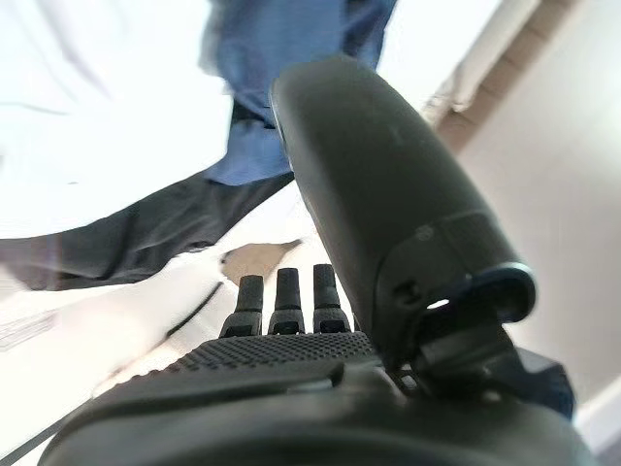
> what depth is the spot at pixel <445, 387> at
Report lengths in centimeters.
5.3 centimeters
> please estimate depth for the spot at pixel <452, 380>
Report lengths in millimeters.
52 millimeters
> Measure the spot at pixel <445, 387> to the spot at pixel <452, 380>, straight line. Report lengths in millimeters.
2 millimeters
